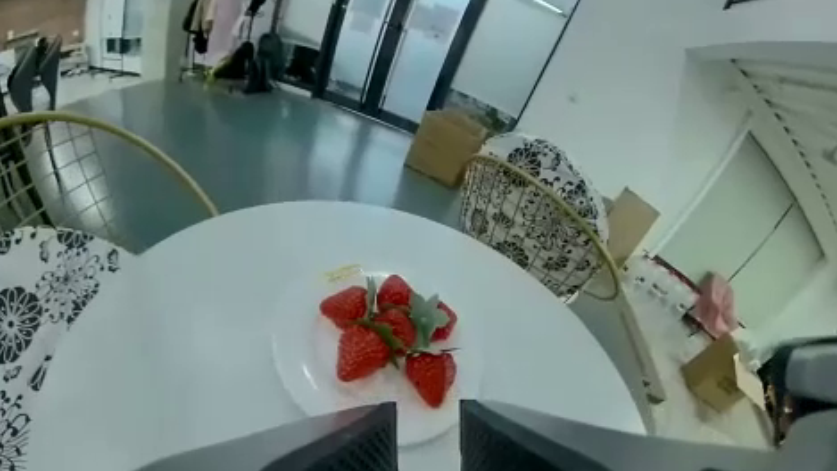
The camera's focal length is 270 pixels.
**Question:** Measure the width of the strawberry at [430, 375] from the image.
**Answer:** 2.7 centimeters

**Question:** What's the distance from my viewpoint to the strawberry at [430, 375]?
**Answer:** 15.5 centimeters

